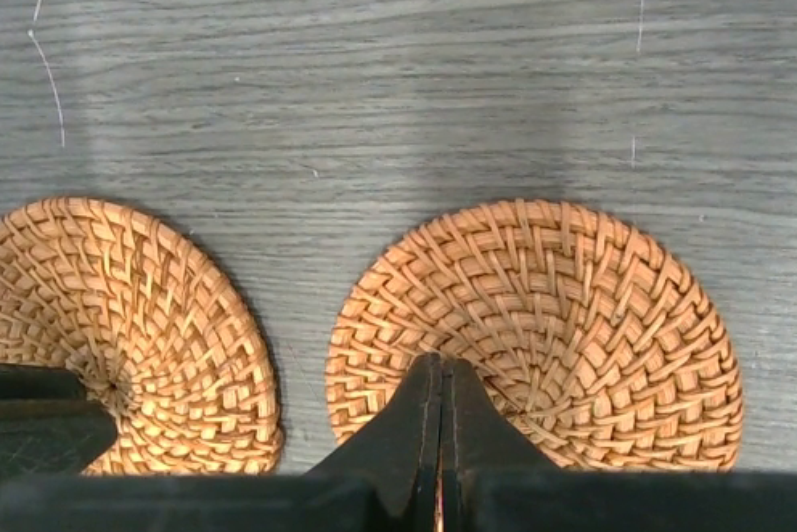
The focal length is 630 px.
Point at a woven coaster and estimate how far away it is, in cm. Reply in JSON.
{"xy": [79, 285], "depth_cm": 16.8}
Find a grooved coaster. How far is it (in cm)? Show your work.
Pixel: (596, 343)
Endpoints: (343, 308), (734, 354)
Span in pixels = sqrt((734 - 343)^2 + (354 - 308)^2) = 394 px
Real span: about 9.0 cm
Depth = focal length * real span / span in pixels = 630 * 9.0 / 394 = 14.4 cm
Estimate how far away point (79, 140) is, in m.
0.164
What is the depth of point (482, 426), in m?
0.097
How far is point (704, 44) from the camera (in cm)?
12.5
